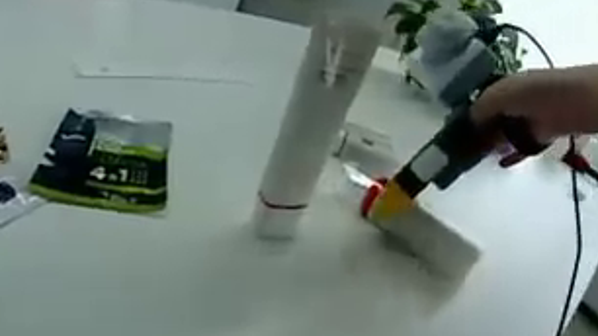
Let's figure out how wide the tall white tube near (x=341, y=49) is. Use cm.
4.2 cm wide.

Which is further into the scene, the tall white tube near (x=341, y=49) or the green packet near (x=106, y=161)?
The green packet lies farther out.

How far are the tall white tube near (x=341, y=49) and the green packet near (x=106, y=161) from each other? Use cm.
It's about 22.4 cm.

